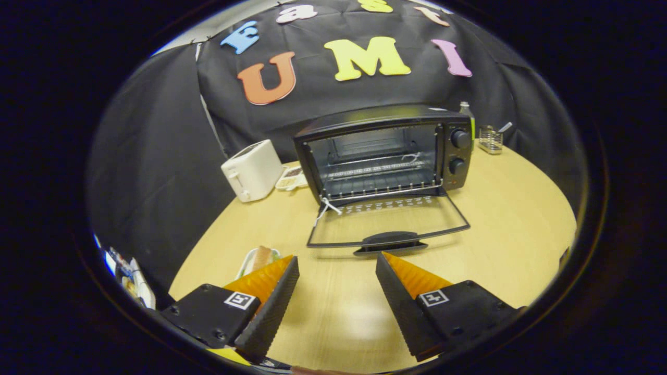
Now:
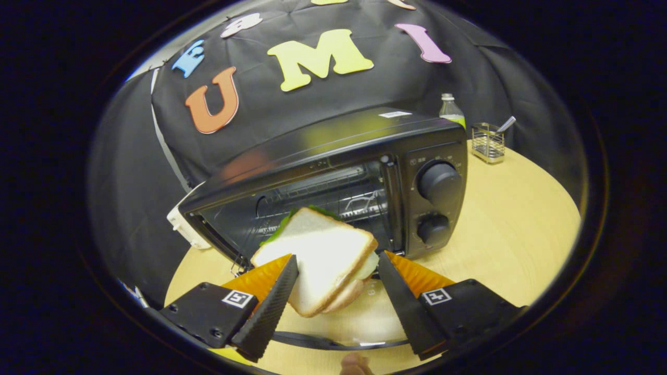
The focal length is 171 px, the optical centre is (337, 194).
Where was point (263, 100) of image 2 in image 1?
[318, 84]
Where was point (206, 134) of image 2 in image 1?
[257, 105]
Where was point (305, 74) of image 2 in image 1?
[356, 70]
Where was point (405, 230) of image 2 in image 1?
[440, 166]
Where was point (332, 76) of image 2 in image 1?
[378, 75]
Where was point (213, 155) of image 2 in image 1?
[262, 124]
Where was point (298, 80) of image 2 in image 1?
[350, 73]
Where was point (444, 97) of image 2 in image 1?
[462, 103]
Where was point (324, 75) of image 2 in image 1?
[371, 73]
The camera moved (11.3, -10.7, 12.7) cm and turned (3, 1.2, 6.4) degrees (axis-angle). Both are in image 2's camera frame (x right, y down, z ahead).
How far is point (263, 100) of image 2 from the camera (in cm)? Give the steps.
In image 1: (318, 84)
Lens distortion: too large to triangulate
Depth ≈ 47.0 cm
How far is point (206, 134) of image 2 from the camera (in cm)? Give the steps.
In image 1: (257, 105)
Lens distortion: too large to triangulate
Depth ≈ 51.2 cm
